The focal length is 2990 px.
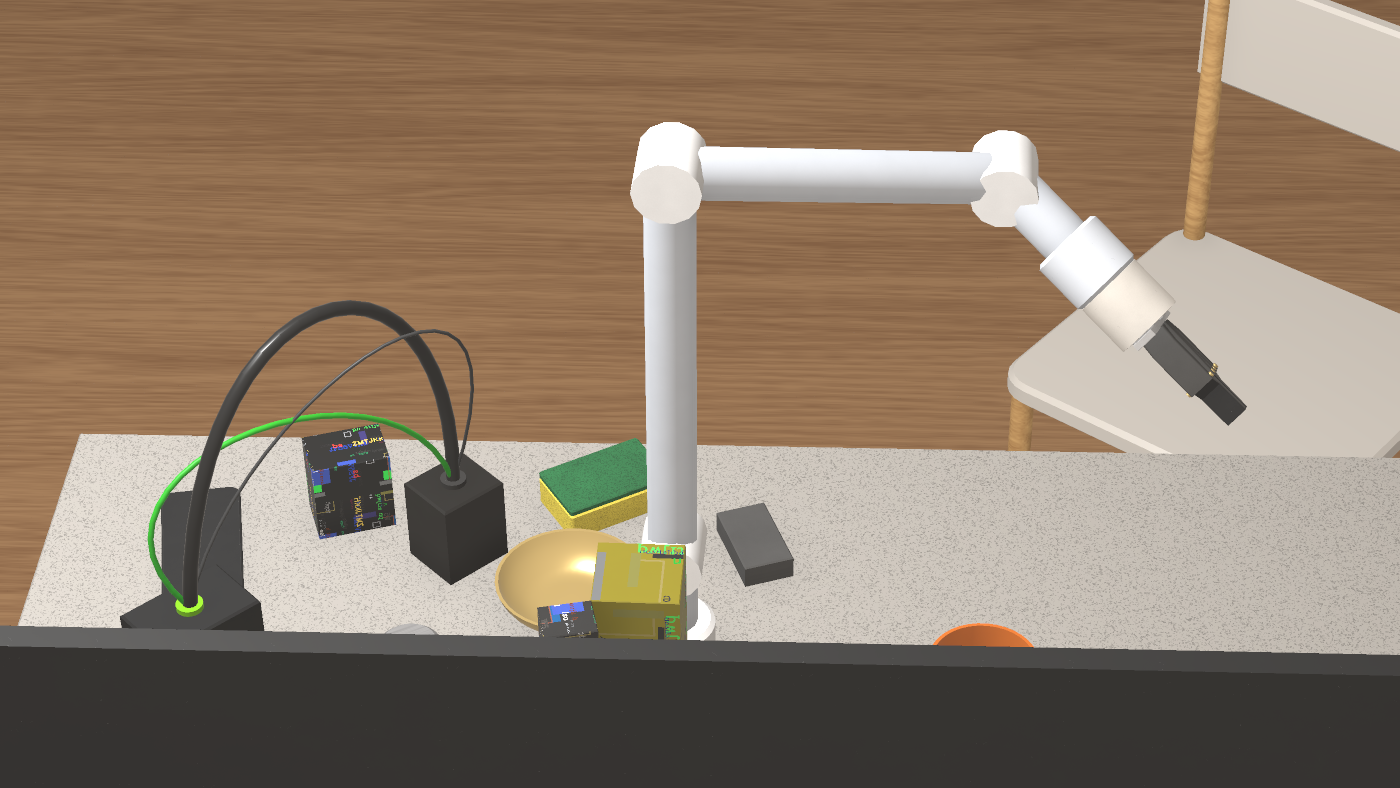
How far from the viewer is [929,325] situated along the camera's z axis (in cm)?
445.6

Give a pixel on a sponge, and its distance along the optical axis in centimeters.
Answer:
(598,487), 272.7 centimeters

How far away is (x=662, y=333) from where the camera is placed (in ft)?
7.784

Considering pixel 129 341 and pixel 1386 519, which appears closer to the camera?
pixel 1386 519

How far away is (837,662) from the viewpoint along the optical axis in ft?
6.459

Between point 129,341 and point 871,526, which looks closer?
point 871,526

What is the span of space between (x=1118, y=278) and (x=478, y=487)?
0.619m

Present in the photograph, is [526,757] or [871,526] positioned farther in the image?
[871,526]

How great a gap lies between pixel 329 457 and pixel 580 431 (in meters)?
1.584

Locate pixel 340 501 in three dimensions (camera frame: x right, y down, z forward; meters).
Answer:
(-0.326, 0.097, 2.707)

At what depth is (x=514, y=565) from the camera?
2.663m

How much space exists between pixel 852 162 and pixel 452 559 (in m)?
0.569

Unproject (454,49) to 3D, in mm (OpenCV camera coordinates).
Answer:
(-418, -586, 5083)

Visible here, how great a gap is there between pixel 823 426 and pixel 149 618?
1896mm

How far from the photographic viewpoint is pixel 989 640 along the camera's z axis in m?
2.522

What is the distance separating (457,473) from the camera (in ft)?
8.680

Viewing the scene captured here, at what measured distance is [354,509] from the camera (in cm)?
271.7

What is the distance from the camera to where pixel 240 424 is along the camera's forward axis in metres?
4.288
